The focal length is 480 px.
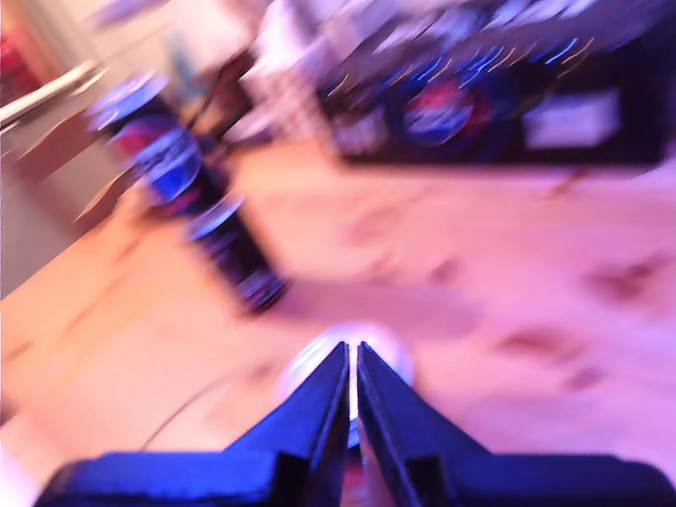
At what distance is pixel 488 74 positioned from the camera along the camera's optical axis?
0.446 metres

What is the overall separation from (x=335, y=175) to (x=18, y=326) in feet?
1.592

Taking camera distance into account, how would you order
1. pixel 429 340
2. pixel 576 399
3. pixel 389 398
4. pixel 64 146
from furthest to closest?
pixel 64 146 > pixel 429 340 > pixel 576 399 > pixel 389 398

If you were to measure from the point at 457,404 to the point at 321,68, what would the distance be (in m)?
0.590

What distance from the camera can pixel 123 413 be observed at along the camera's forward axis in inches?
17.19

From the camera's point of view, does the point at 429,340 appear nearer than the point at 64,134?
Yes

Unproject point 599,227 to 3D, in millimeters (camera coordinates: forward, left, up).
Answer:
(388, -205, 23)

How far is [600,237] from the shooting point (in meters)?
0.379

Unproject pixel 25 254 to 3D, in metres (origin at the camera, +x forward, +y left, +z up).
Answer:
(1.863, 1.240, 0.009)

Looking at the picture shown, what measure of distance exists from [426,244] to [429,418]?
37.6 centimetres

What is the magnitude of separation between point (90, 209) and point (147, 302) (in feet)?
1.273

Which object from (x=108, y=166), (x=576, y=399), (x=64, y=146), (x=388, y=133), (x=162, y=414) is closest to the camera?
(x=576, y=399)

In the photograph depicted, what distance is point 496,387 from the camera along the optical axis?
0.313 metres

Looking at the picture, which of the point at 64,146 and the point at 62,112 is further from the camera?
the point at 62,112

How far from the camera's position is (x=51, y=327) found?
2.040 ft

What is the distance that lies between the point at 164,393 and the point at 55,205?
566 mm

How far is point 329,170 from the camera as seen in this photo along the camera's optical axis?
2.188 feet

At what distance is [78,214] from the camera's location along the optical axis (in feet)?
2.820

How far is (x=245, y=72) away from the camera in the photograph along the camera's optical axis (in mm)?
943

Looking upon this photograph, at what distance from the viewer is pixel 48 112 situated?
1786mm

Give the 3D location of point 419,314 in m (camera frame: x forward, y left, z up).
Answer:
(0.389, -0.061, -0.047)

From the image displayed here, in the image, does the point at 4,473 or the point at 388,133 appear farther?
the point at 388,133

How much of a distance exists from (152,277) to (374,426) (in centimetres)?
58.5
